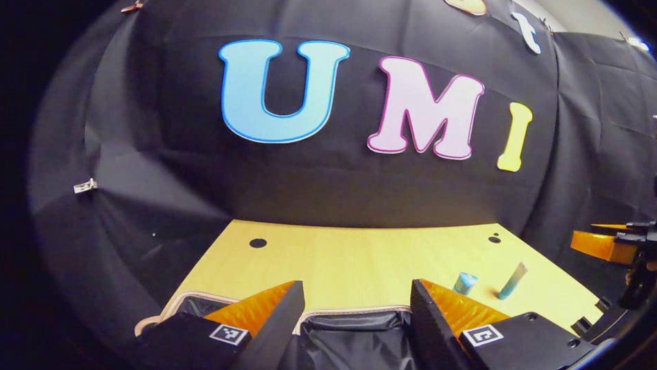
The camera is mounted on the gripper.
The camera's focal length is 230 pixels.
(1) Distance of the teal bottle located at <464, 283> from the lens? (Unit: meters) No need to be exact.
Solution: Approximately 0.35 m.
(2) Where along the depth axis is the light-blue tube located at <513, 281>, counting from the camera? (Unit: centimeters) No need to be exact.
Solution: Roughly 35 cm from the viewpoint.
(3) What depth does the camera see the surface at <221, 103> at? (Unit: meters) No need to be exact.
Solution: 0.51 m, roughly.
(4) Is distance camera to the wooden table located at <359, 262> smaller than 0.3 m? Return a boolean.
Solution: false
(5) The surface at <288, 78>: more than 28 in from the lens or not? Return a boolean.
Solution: false
